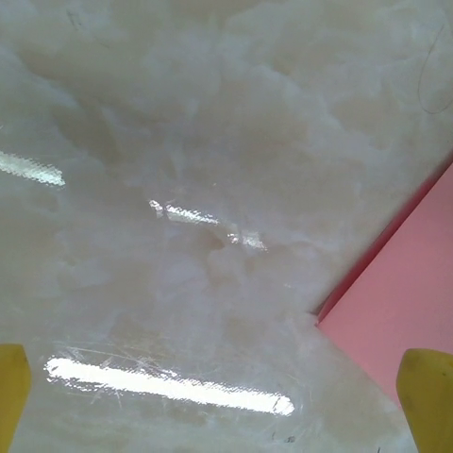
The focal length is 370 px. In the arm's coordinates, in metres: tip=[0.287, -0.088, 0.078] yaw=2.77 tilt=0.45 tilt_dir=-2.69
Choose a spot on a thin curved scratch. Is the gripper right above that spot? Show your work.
Thin curved scratch: at (431, 112)
Going straight down, the gripper lands at: (163, 290)
Error right in the image ≈ 0.132 m
Error up in the image ≈ 0.080 m
Image right, in the arm's axes = (cos(yaw), sin(yaw)) = (cos(2.77), sin(2.77)) = (-0.932, 0.363)
Image up, in the arm's axes = (-sin(yaw), cos(yaw)) = (-0.363, -0.932)
Move = error right * image right + error up * image up = 0.132 * (-0.932, 0.363) + 0.080 * (-0.363, -0.932) = (-0.152, -0.027) m
New position = tip + move = (0.287, -0.088) + (-0.152, -0.027) = (0.135, -0.115) m
Distance to move = sqrt((-0.152)^2 + (-0.027)^2) = 0.154 m
Lined up (within 0.02 m)? 0.154 >= 0.02, so no
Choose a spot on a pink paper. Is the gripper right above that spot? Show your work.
Pink paper: at (440, 285)
Going straight down, the gripper lands at: (163, 290)
Error right in the image ≈ 0.147 m
Error up in the image ≈ -0.008 m
Image right, in the arm's axes = (cos(yaw), sin(yaw)) = (cos(2.77), sin(2.77)) = (-0.932, 0.363)
Image up, in the arm's axes = (-sin(yaw), cos(yaw)) = (-0.363, -0.932)
Move = error right * image right + error up * image up = 0.147 * (-0.932, 0.363) + (-0.008) * (-0.363, -0.932) = (-0.134, 0.061) m
New position = tip + move = (0.287, -0.088) + (-0.134, 0.061) = (0.153, -0.027) m
Distance to move = sqrt((-0.134)^2 + 0.061^2) = 0.147 m
Lined up (within 0.02 m)? 0.147 >= 0.02, so no
